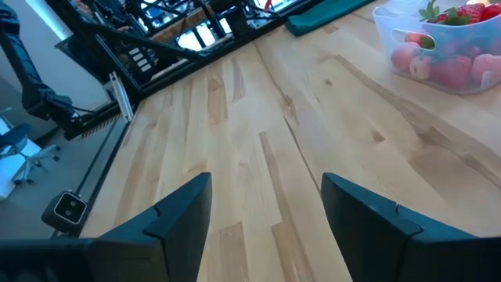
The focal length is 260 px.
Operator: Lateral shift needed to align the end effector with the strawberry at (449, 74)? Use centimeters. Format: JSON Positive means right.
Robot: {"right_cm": 19.8}
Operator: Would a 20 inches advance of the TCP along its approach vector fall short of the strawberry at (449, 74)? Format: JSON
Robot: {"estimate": false}
